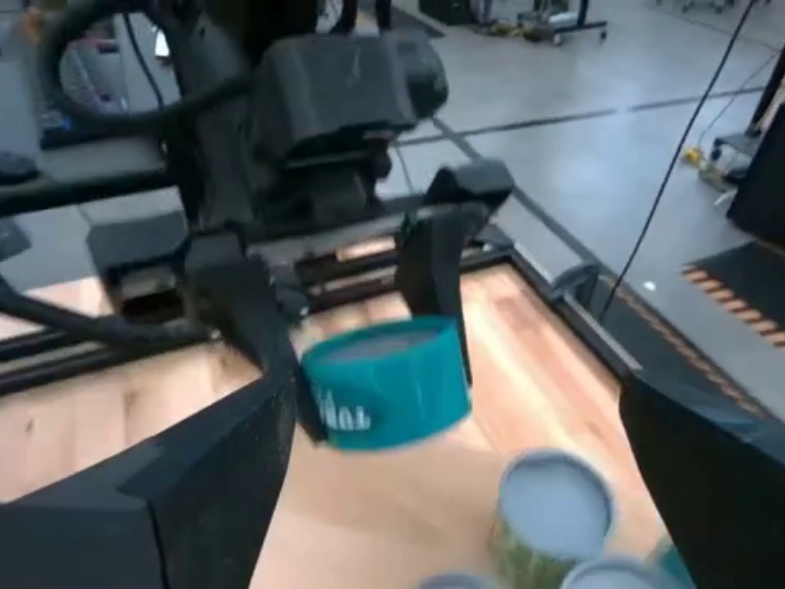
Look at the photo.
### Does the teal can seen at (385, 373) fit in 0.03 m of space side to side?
Nope

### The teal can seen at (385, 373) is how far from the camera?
0.191 m

